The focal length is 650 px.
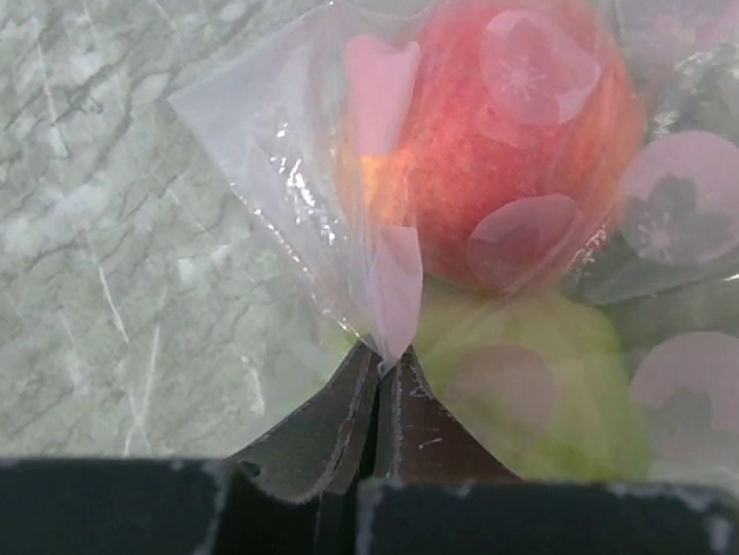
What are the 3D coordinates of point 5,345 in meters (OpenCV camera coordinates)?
(-0.145, 0.027, 0.270)

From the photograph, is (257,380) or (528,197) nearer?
(528,197)

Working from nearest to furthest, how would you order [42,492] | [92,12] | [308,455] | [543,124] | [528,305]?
[42,492] → [308,455] → [543,124] → [528,305] → [92,12]

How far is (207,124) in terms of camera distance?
22.5 centimetres

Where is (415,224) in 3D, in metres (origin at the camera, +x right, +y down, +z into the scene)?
(0.011, -0.013, 0.157)

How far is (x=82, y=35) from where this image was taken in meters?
0.229

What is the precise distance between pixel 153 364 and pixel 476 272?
0.482 ft

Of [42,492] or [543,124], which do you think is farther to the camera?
[543,124]

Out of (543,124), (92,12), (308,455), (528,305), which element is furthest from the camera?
(92,12)

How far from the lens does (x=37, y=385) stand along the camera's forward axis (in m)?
0.272

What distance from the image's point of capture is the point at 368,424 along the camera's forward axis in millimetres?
96

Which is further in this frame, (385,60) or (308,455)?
(385,60)

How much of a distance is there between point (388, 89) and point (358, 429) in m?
0.094

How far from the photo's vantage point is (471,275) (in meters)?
0.166

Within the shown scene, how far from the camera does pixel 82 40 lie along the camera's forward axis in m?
0.230

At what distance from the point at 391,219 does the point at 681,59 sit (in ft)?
0.342

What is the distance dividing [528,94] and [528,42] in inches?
0.54

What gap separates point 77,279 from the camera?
25.5 cm

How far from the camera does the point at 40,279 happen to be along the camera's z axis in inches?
10.16

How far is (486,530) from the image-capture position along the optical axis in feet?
0.103

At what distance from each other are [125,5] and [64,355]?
0.135 m

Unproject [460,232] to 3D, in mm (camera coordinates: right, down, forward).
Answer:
(22, -11, 159)

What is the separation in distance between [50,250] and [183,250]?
0.179ft
